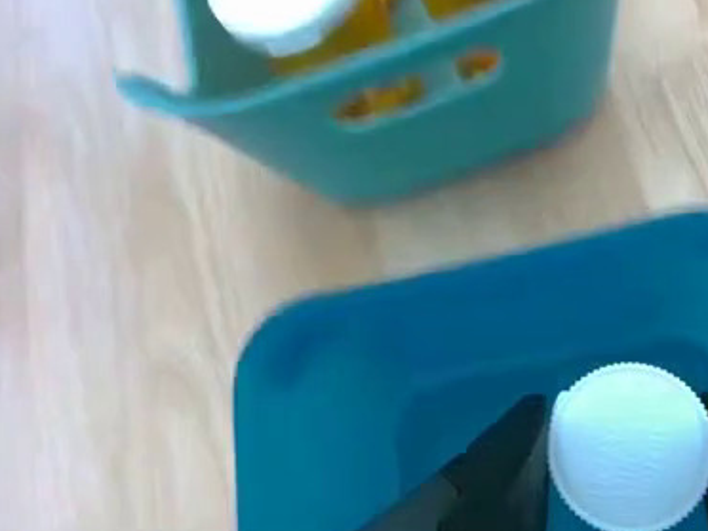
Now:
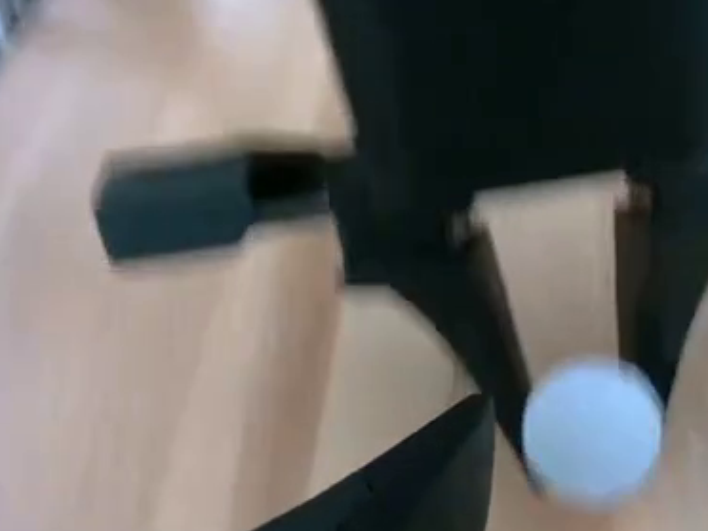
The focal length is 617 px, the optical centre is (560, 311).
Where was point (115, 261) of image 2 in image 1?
out of view
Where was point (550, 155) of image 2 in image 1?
moved
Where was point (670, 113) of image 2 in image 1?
moved
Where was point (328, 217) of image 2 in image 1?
out of view
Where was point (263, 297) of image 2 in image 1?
out of view
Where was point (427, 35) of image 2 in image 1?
moved
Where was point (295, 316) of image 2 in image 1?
out of view
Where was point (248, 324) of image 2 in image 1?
out of view
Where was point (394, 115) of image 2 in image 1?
moved
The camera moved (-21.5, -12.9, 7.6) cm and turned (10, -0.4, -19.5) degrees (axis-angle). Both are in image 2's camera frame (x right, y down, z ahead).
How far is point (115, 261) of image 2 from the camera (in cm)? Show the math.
Same point in image 1: out of view, so can't triangulate
Depth by eye ≈ 12.0 cm
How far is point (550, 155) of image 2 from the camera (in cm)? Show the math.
Same point in image 1: it moved, so can't triangulate
Depth by eye ≈ 7.5 cm
